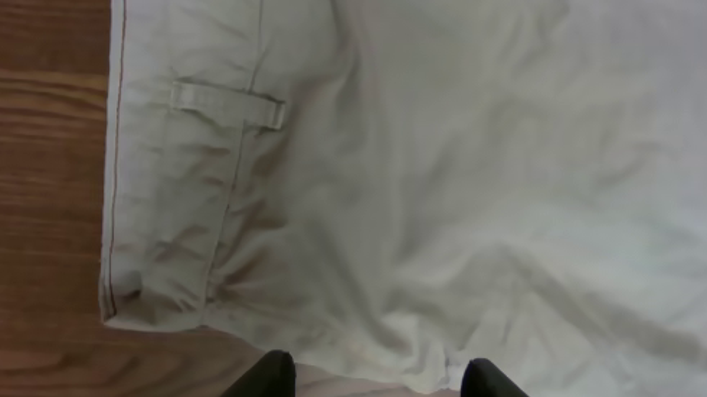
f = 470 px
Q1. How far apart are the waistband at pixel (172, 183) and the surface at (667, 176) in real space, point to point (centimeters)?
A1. 26.5 cm.

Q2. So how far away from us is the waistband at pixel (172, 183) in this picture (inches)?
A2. 9.9 in.

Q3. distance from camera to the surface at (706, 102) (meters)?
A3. 0.241 m.

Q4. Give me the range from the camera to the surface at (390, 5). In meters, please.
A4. 0.235 m.

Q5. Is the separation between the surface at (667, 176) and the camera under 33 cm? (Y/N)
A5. Y.

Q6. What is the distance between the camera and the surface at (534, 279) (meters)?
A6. 0.247 m.

